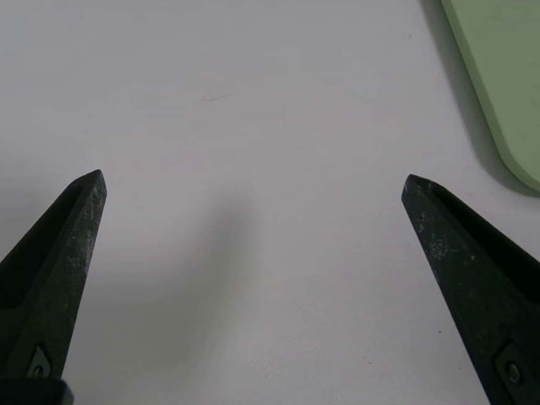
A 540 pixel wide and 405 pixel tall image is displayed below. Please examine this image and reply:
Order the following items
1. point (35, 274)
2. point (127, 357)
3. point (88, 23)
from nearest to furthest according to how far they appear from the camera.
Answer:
1. point (35, 274)
2. point (127, 357)
3. point (88, 23)

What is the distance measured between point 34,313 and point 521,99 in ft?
0.92

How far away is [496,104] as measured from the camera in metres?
0.25

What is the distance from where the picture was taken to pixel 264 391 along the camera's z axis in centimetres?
19.4

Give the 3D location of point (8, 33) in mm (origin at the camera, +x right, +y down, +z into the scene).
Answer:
(-165, -107, 232)

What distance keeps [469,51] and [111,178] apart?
0.22 m

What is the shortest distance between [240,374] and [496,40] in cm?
25.1

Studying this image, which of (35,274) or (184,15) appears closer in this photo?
(35,274)

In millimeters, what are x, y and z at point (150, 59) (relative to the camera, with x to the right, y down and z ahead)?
(-74, -88, 238)

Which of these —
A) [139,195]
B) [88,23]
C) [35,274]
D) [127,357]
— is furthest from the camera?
[88,23]

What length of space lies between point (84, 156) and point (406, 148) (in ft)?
0.60

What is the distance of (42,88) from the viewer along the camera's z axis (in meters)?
0.23

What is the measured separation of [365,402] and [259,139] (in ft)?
0.48

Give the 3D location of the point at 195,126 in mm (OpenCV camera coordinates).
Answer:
(-44, -44, 229)

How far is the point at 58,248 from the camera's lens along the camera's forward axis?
0.268ft

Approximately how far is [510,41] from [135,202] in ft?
0.82

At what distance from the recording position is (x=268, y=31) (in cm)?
25.2

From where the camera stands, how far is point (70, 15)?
24.1cm

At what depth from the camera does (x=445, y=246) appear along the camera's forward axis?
0.345ft

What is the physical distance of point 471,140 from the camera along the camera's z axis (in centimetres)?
24.5

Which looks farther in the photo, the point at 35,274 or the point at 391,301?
the point at 391,301

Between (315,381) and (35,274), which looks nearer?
(35,274)

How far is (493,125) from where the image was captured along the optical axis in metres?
0.24
